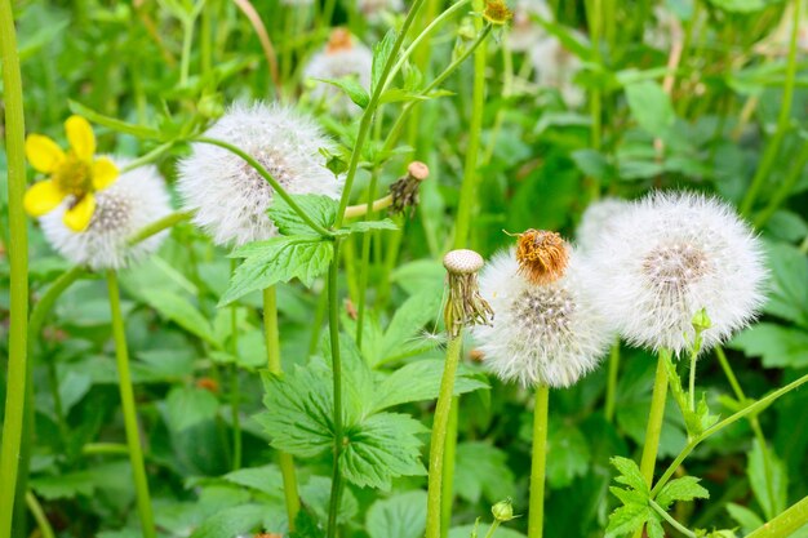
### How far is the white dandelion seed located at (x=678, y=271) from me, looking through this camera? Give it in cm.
37.1 cm

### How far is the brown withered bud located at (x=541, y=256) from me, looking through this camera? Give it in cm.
36.6 cm

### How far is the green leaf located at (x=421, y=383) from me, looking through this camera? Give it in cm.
38.7 cm

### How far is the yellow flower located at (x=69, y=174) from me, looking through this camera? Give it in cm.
31.8 cm

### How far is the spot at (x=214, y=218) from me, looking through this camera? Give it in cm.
39.0 cm

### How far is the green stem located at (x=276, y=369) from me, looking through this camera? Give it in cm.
38.8 cm

